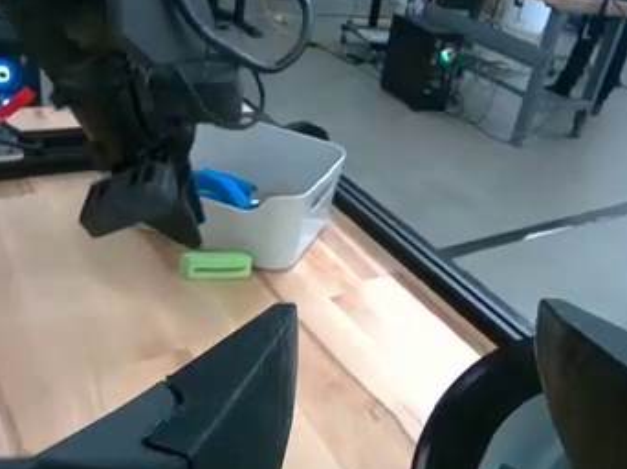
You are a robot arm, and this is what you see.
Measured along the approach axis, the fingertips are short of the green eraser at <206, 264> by 367 millimetres.
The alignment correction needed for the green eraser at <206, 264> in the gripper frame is 152 millimetres left and 148 millimetres down.
